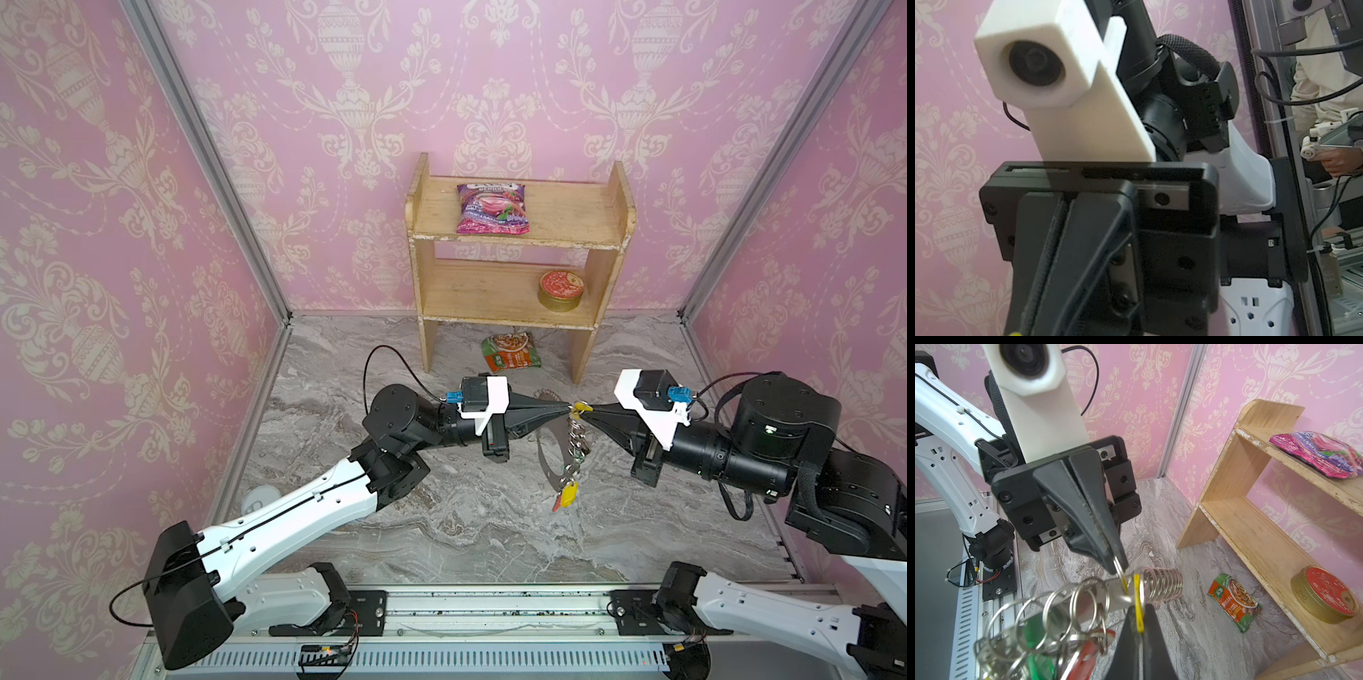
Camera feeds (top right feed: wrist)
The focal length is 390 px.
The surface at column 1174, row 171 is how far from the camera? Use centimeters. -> 17.1 centimeters.
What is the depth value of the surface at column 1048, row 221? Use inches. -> 5.9 inches.
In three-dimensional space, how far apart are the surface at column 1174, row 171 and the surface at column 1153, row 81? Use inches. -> 3.7 inches.
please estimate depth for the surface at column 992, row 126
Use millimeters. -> 608 millimeters.
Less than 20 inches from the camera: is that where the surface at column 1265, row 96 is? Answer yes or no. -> No.
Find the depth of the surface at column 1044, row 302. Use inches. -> 5.0 inches.
